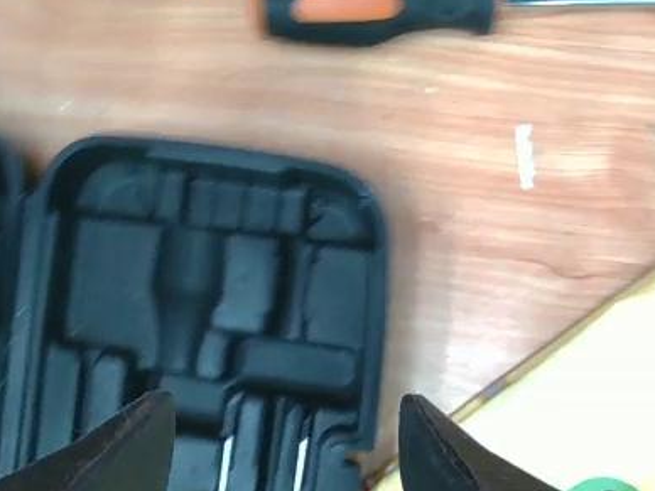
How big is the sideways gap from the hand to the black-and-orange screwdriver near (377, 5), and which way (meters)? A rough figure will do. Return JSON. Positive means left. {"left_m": -0.03}
